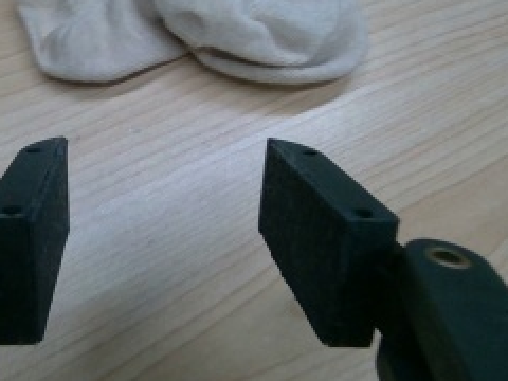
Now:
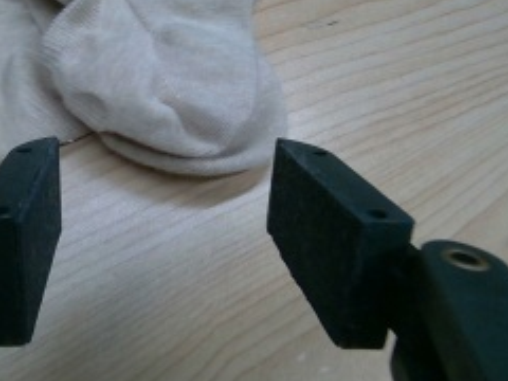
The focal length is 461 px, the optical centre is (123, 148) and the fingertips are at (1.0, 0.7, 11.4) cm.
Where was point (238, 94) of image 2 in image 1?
[322, 10]
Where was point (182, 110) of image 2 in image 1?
[271, 24]
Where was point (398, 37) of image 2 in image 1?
out of view
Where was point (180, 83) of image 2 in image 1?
[269, 2]
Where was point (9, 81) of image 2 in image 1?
[113, 10]
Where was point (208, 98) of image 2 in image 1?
[295, 13]
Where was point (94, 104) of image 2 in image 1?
[193, 22]
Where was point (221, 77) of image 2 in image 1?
out of view
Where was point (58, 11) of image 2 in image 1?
out of view
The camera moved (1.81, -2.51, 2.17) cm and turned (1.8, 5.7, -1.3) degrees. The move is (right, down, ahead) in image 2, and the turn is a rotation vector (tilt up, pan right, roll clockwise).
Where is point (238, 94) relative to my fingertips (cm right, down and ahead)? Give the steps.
In image 1: (322, 10)
Lens distortion: small
Without the rotation = (322, 10) rotated by (-1.8, -5.7, 1.3) degrees = (271, 34)
Disparity in y = 34 - 94 = -60 px
Pixels from centre = 34 - 148 = -114 px
Depth = (focal length · move down - pixels from centre · move ahead) / disparity = (461 · (-2.51) - (-114) · 2.17) / (-60) = (-1157.11 - (-247.38)) / (-60) = -909.73 / (-60) = 15.2 cm
Right of the camera = (x - centre x) · depth / focal length = (238 - 123) · 15.2 / 461 = 3.8 cm
Down from the camera = (y - centre y) · depth / focal length = (94 - 148) · 15.2 / 461 = -1.8 cm
Offset = (right, down, depth) - fingertips = (3.8, -1.8, 15.2) - (1.0, 0.7, 11.4) = (2.8, -2.5, 3.8) cm
Between the fingers? no
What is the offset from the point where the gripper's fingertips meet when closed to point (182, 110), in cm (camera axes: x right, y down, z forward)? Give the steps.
In image 1: (271, 24)
Lens distortion: small
Without the rotation = (271, 24) rotated by (-1.8, -5.7, 1.3) degrees = (223, 45)
Disparity in y = 45 - 110 = -65 px
Pixels from centre = 45 - 148 = -103 px
Depth = (focal length · move down - pixels from centre · move ahead) / disparity = (461 · (-2.51) - (-103) · 2.17) / (-65) = (-1157.11 - (-223.51)) / (-65) = -933.6 / (-65) = 14.4 cm
Right of the camera = (x - centre x) · depth / focal length = (182 - 123) · 14.4 / 461 = 1.8 cm
Down from the camera = (y - centre y) · depth / focal length = (110 - 148) · 14.4 / 461 = -1.2 cm
Offset = (right, down, depth) - fingertips = (1.8, -1.2, 14.4) - (1.0, 0.7, 11.4) = (0.8, -1.9, 3.0) cm
Between the fingers? no
